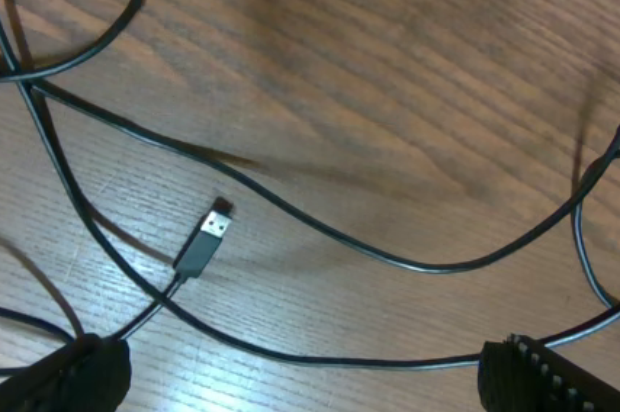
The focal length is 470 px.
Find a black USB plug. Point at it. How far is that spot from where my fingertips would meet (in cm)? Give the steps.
Where the fingertips would meet: pixel (302, 364), depth ≈ 9.5 cm
Black USB plug: pixel (205, 240), depth ≈ 24.3 cm
Forward = object depth − fingertip depth = 24.3 − 9.5 = 14.8 cm
Right of the fingertips ≈ -5.1 cm
Down from the fingertips ≈ -1.2 cm
Distance = √(forward² + right² + down²) = √(14.8² + (-5.1)² + (-1.2)²) = 15.7 cm
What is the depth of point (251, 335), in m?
0.270
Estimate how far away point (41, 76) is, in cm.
22.1
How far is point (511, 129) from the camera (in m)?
0.262
